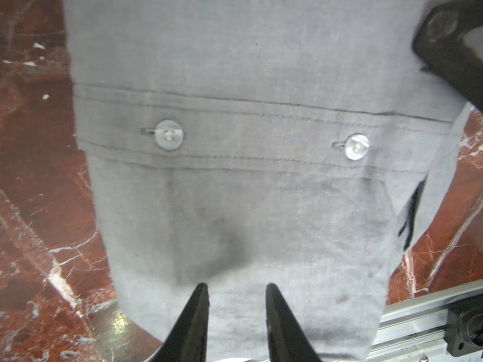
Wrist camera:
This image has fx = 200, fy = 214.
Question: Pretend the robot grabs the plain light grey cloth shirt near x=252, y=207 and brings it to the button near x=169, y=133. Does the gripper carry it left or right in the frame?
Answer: left

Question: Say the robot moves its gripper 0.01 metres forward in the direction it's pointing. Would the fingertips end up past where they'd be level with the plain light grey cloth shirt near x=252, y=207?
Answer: nope

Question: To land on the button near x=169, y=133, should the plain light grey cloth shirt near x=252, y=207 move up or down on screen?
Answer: up

